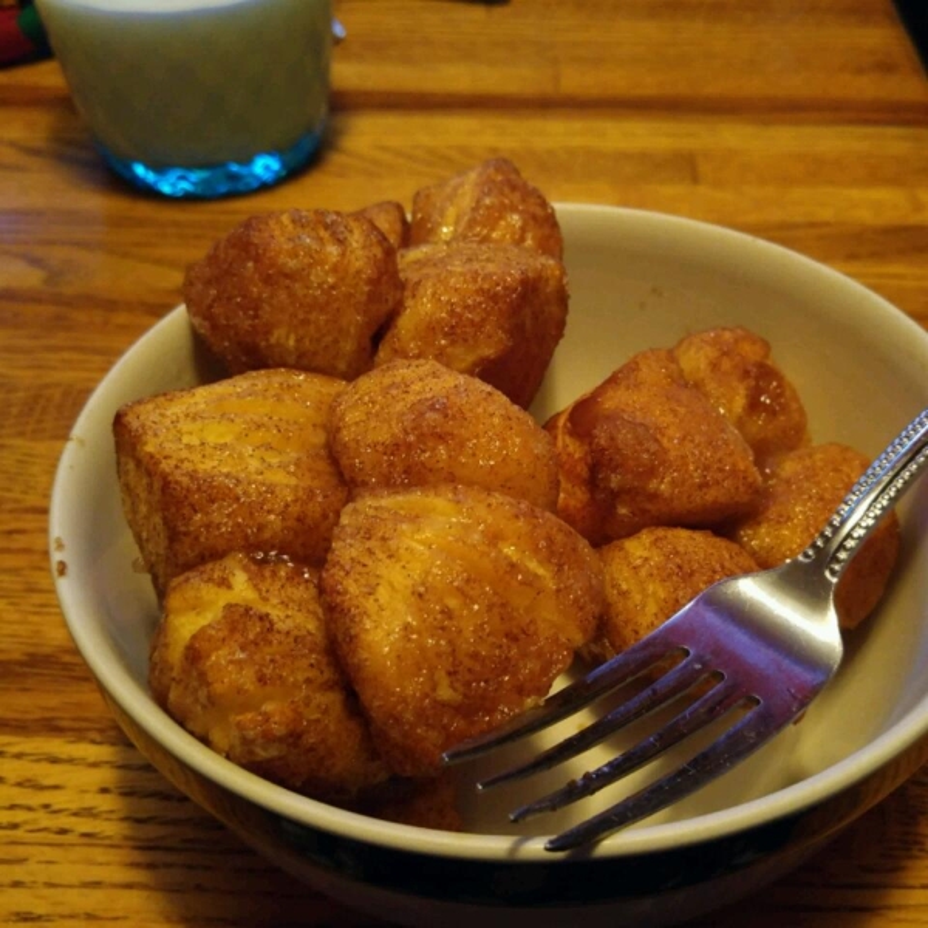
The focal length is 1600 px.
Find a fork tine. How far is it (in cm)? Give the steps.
Pixel: (678, 778)
Opposite edges: (548, 849), (792, 716)
Apparent size = sqrt((792 - 548)^2 + (849 - 716)^2) = 278 px
Real size: about 4.5 cm
Depth = focal length * real size / apparent size = 1600 * 4.5 / 278 = 25.9 cm
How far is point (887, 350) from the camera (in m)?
0.352
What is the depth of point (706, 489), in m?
0.326
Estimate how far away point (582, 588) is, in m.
0.284
